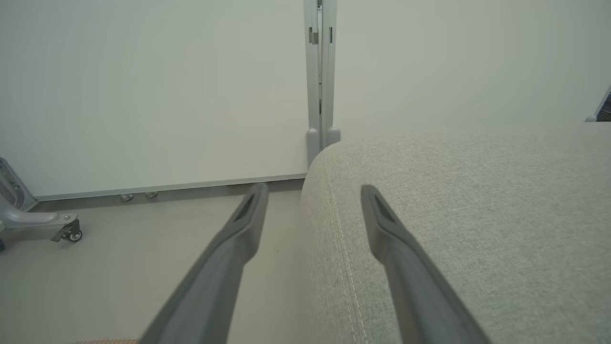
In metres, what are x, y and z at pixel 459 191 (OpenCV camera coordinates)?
(0.155, 0.020, 0.231)

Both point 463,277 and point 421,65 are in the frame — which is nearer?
point 463,277

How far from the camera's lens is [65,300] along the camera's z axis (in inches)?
20.50

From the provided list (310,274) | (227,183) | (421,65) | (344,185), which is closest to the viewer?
(310,274)

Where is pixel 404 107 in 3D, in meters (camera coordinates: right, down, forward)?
(0.301, -0.192, 0.703)

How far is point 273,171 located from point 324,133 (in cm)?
21.1

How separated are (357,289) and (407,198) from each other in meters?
0.105

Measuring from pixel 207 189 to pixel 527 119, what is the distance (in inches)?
44.95

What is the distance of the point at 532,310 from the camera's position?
13.5cm

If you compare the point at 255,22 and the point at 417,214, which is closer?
the point at 417,214

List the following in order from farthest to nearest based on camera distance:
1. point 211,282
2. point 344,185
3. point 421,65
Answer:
point 421,65
point 344,185
point 211,282

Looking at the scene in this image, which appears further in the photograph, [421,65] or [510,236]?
[421,65]

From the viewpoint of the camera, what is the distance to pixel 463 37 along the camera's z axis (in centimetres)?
61.3

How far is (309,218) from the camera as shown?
0.311m

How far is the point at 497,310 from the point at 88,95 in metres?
0.888

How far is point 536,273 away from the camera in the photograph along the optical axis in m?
0.152

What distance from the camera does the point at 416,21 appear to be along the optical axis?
1.924 ft

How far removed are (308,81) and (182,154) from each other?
1.455 feet

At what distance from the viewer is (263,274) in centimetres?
56.4

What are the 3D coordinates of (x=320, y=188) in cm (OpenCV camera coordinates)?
(2.1, 2.4, 32.1)

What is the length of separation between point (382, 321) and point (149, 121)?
29.35 inches

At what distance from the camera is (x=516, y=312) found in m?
0.135

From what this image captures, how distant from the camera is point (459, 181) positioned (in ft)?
0.798
